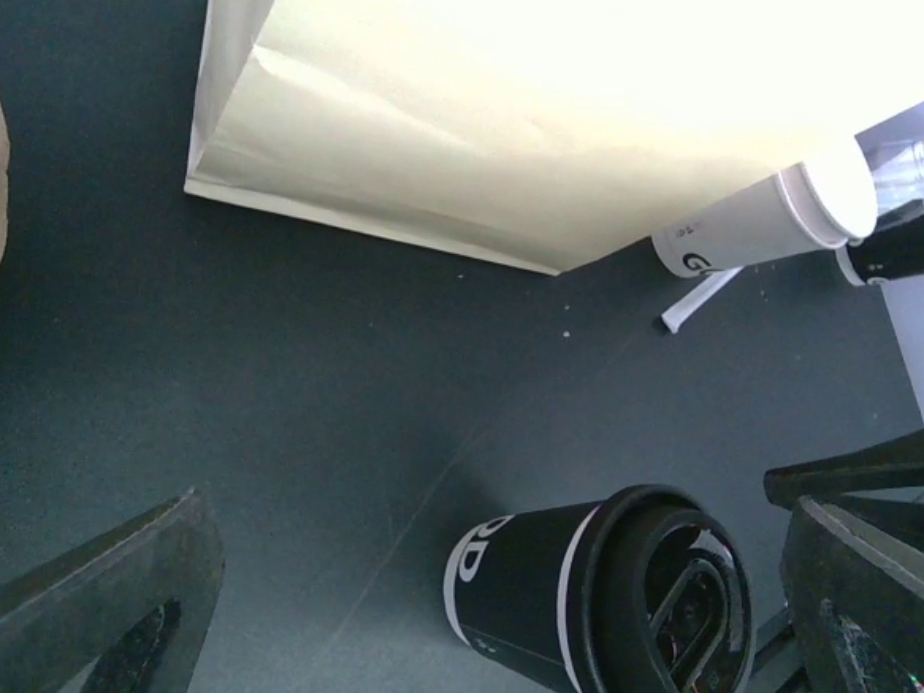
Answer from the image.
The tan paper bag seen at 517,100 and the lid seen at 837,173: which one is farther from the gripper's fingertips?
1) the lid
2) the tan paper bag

1) the lid

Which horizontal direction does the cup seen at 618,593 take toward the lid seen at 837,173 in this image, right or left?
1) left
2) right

2) right

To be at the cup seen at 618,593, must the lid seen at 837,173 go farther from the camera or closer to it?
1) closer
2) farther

1) closer

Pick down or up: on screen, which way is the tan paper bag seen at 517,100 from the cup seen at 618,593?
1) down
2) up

2) up

